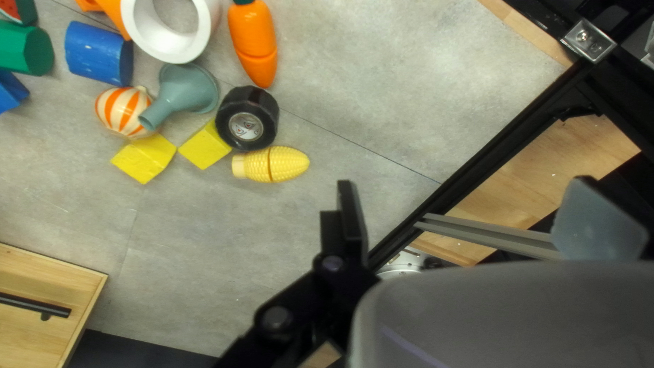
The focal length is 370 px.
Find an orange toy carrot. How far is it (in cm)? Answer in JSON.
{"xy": [255, 42], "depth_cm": 28.3}
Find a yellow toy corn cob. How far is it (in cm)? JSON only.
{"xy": [271, 164], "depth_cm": 36.7}
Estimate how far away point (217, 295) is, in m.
0.616
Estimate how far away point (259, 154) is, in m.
0.367
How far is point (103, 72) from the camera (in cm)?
30.3
